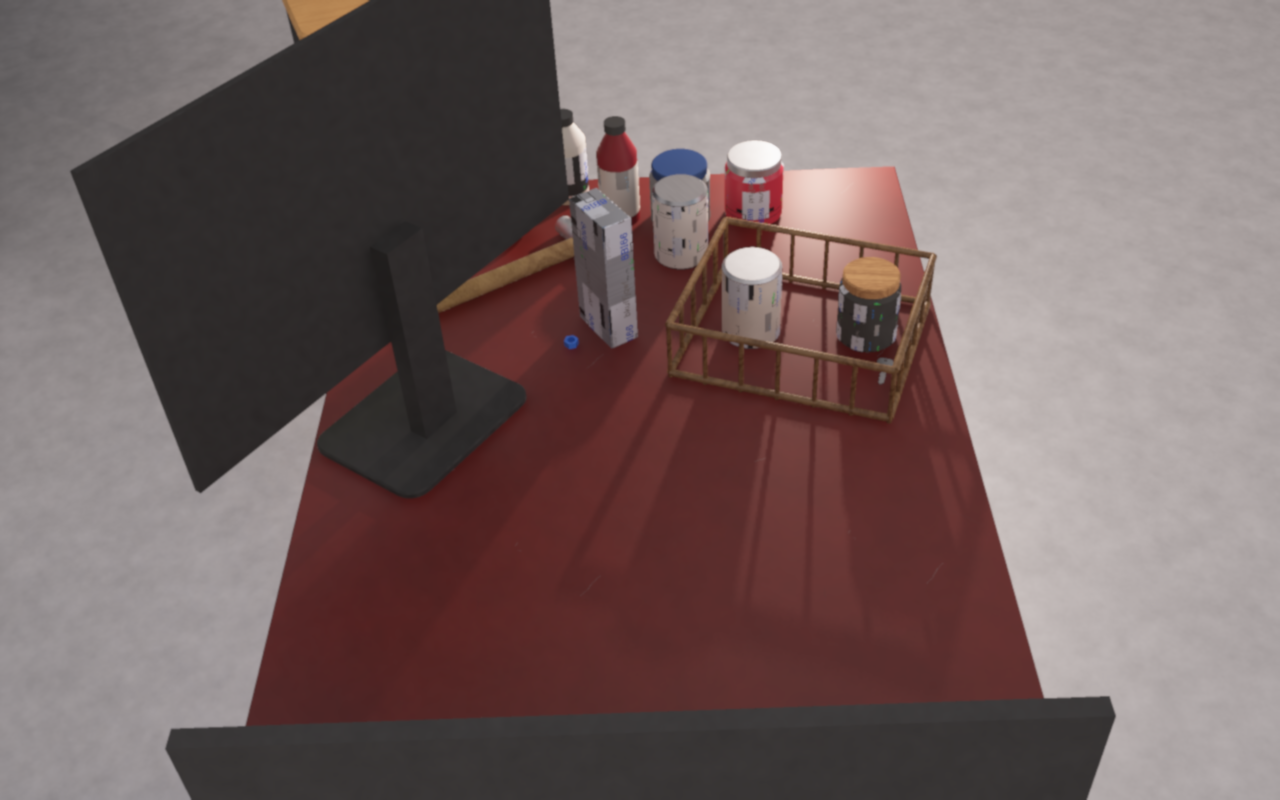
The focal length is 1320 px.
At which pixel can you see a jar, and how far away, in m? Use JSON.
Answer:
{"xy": [754, 182], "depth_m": 1.811}

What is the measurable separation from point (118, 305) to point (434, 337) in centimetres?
165.0

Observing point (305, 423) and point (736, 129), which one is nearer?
point (305, 423)

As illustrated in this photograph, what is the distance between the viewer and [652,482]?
1.51m

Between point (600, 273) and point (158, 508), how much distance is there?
120.9cm

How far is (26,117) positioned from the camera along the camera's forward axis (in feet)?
11.49

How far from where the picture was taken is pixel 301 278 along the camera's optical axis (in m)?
1.33

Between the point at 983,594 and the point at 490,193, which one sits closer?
the point at 983,594

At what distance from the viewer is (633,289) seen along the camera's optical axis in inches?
64.86

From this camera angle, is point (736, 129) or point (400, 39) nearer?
point (400, 39)

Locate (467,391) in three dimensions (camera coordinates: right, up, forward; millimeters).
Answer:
(-212, 10, 1624)

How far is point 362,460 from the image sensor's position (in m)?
1.54

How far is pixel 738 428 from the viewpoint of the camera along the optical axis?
156.9 cm

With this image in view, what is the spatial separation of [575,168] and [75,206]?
180.7 centimetres

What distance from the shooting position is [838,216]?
188.0cm

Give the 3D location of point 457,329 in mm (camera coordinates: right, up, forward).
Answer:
(-239, 92, 1729)

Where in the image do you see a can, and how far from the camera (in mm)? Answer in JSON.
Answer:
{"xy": [752, 295], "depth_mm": 1611}

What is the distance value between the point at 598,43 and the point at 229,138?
260.6cm

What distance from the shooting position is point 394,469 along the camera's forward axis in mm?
1529
